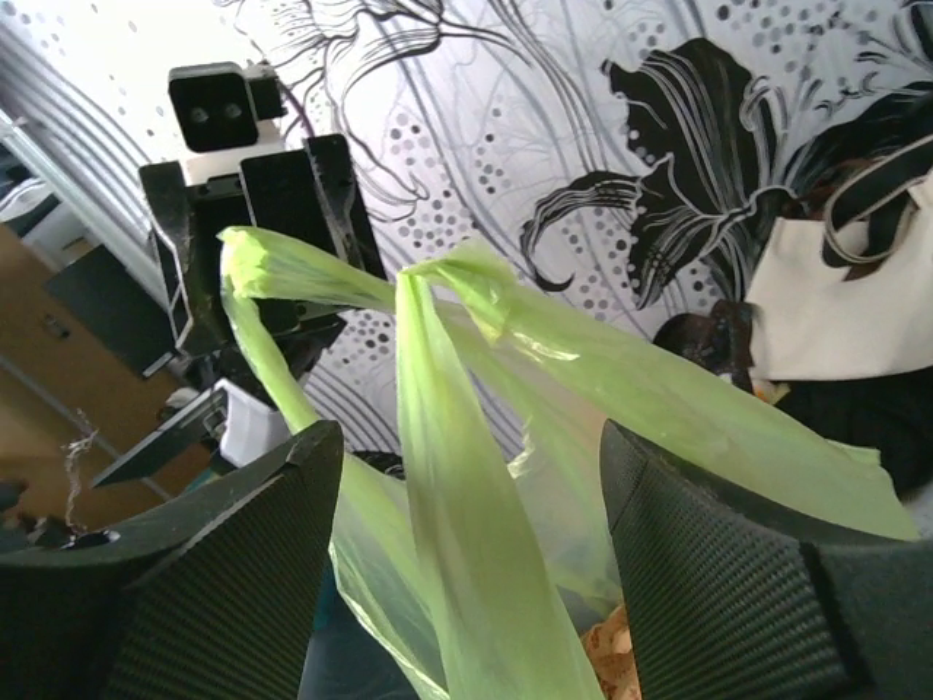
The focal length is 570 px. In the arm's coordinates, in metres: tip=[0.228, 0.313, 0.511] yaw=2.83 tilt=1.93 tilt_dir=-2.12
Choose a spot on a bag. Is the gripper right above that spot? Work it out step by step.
Bag: pixel (464, 560)
Spot straight below the gripper: (489, 454)
Error right in the image ≈ -0.020 m
Error up in the image ≈ -0.012 m
Image right, in the arm's axes = (cos(yaw), sin(yaw)) = (cos(2.83), sin(2.83)) = (-0.952, 0.307)
Image up, in the arm's axes = (-sin(yaw), cos(yaw)) = (-0.307, -0.952)
Move = error right × image right + error up × image up = -0.020 × (-0.952, 0.307) + (-0.012) × (-0.307, -0.952) = (0.023, 0.005) m
Goal = tip + move = (0.228, 0.313) + (0.023, 0.005) = (0.251, 0.318) m
Length of the move = √(0.023² + 0.005²) = 0.024 m
Lined up (within 0.02 m)? 0.024 ≥ 0.02, so no
